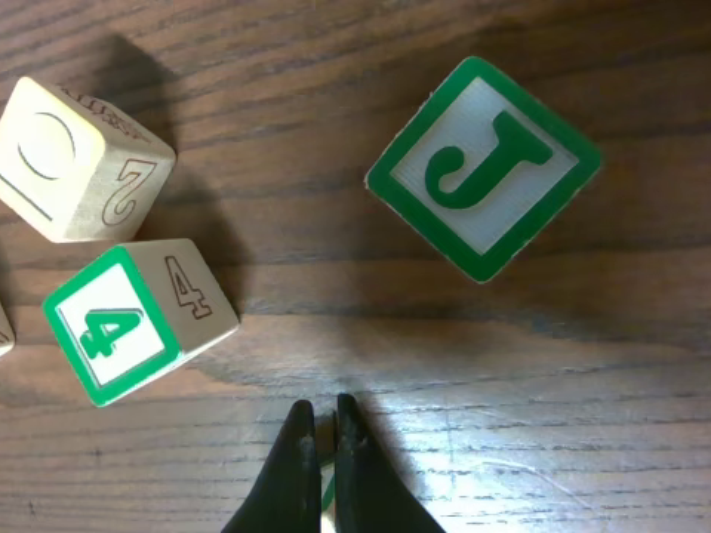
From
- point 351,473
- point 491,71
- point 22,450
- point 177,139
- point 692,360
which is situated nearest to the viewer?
point 351,473

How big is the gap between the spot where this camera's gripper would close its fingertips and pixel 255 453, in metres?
0.05

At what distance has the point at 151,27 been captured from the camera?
13.1 cm

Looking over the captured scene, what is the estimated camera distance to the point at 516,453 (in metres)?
0.12

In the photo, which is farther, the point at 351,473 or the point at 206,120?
the point at 206,120

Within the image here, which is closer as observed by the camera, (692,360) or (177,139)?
(692,360)

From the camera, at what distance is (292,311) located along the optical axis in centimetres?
13.0

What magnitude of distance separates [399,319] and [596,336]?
0.148 ft

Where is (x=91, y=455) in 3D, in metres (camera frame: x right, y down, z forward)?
(-0.086, 0.061, 0.148)

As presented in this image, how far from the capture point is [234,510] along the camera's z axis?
5.47 inches

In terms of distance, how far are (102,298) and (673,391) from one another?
0.430 ft

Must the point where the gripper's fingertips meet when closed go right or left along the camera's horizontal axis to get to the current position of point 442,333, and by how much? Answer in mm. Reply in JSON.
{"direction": "right", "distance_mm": 30}

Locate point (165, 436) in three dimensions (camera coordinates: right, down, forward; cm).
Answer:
(-5.8, 5.2, 14.2)

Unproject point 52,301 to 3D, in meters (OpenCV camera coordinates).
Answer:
(-0.074, 0.008, 0.110)

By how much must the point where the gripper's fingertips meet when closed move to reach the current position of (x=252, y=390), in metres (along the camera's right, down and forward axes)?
(-0.020, 0.001, 0.040)

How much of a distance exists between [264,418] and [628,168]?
110 mm

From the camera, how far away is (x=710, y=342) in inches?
4.37

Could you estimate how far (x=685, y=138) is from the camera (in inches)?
4.27

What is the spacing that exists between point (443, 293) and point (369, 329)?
0.069 feet

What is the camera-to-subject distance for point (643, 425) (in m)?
0.12

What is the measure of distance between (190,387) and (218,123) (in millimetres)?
77

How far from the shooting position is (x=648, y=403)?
114 mm

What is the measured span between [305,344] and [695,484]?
9.5 cm

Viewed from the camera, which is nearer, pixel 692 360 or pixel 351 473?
pixel 351 473

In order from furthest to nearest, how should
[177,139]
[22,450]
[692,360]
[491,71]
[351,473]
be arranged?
[22,450] > [177,139] > [692,360] > [491,71] > [351,473]

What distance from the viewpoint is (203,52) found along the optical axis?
0.422 feet

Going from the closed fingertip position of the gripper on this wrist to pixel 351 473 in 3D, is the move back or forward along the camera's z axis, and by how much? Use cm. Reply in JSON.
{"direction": "back", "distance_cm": 2.9}
